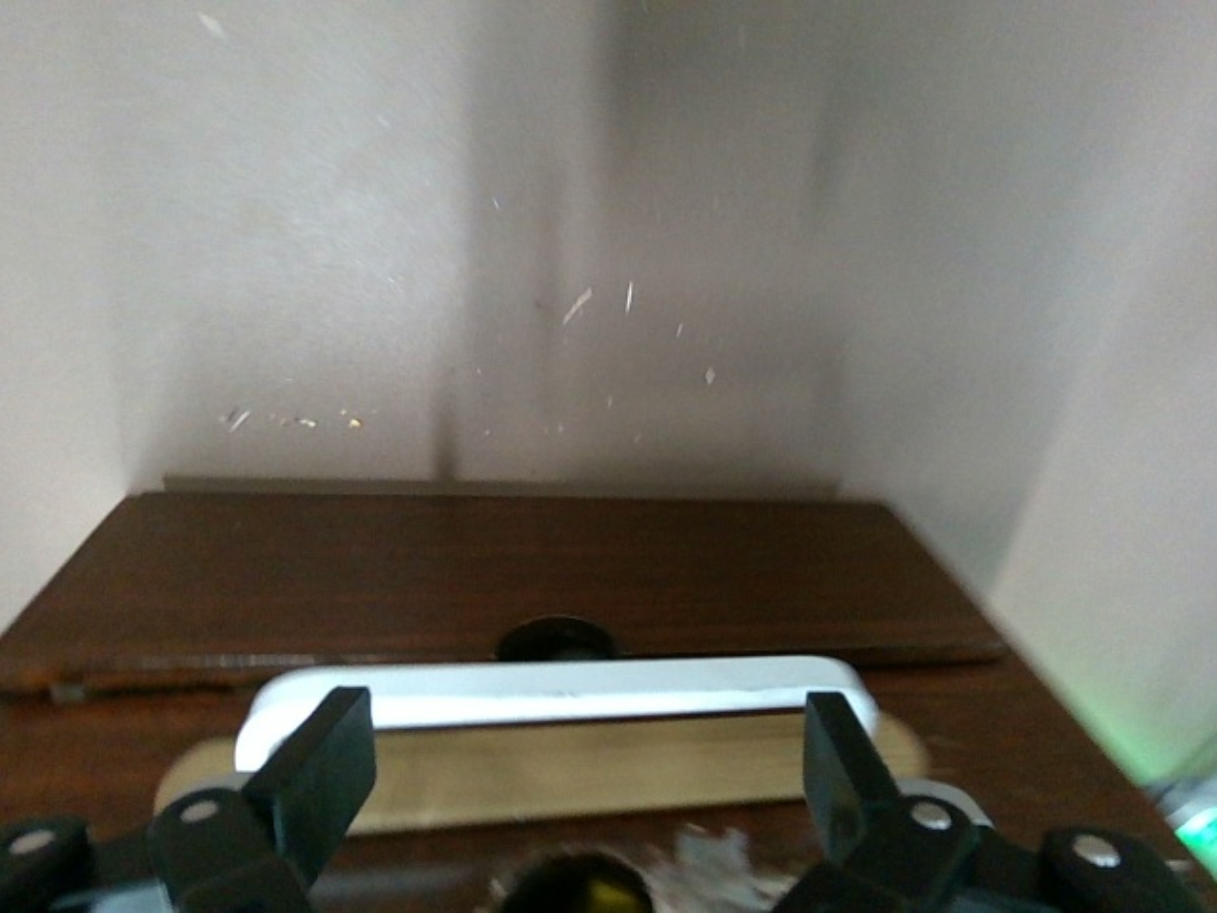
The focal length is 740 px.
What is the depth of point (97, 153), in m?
0.250
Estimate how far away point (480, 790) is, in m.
0.192
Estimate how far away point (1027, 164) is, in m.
0.300
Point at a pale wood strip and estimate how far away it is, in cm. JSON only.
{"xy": [571, 777], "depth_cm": 19.6}
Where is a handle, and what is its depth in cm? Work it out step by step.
Pixel: (571, 687)
Edges: (245, 721), (862, 683)
Apparent span = sqrt((862 - 245)^2 + (721 - 683)^2) = 618 px
Actual span: about 16.0 cm
Depth = focal length * actual span / apparent span = 740 * 16.0 / 618 = 19.2 cm
